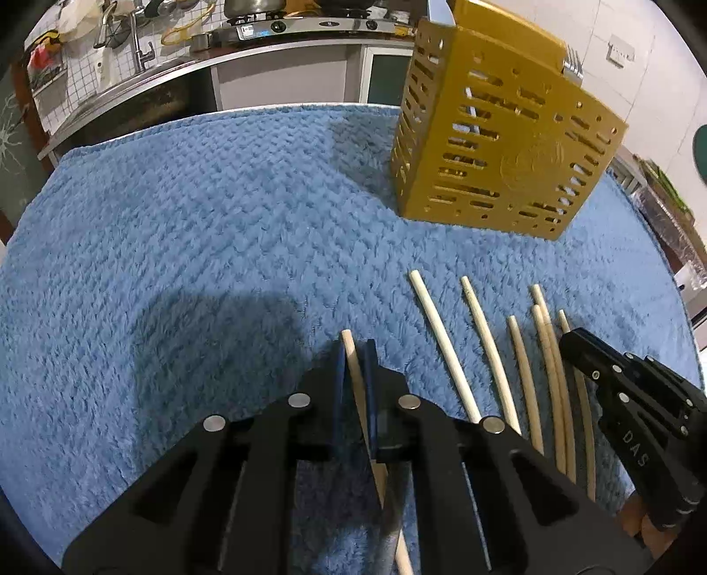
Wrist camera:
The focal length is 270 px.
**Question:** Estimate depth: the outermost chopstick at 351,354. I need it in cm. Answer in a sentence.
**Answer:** The camera sees the outermost chopstick at 351,354 at a depth of 12.5 cm.

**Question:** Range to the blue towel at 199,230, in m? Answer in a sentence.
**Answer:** Relative to the camera, the blue towel at 199,230 sits at a depth of 0.159 m.

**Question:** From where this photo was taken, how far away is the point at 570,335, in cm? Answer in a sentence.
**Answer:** From the viewpoint of this photo, the point at 570,335 is 13.0 cm away.

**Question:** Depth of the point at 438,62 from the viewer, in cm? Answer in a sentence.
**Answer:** The point at 438,62 appears at a camera distance of 10.0 cm.

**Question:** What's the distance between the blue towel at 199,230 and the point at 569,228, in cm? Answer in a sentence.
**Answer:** Between the blue towel at 199,230 and the point at 569,228, the distance is 32.7 cm.

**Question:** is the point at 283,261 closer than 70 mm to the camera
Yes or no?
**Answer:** no

